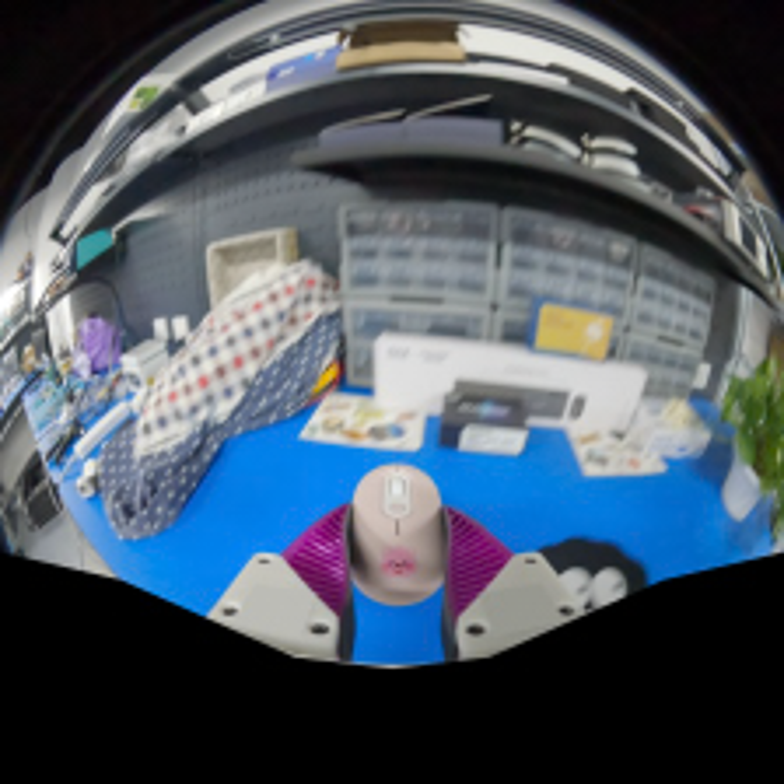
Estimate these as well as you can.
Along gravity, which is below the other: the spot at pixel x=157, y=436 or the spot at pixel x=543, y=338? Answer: the spot at pixel x=157, y=436
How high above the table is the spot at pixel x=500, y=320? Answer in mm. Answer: around 182 mm
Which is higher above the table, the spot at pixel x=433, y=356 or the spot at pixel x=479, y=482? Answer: the spot at pixel x=433, y=356
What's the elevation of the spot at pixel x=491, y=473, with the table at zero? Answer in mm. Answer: around 0 mm
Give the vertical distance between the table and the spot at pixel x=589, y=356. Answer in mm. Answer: around 154 mm
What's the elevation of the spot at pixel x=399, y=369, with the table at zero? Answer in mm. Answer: around 92 mm
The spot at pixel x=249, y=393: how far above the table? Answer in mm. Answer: around 75 mm
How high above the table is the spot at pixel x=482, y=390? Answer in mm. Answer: around 67 mm
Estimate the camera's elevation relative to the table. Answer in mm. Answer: around 324 mm
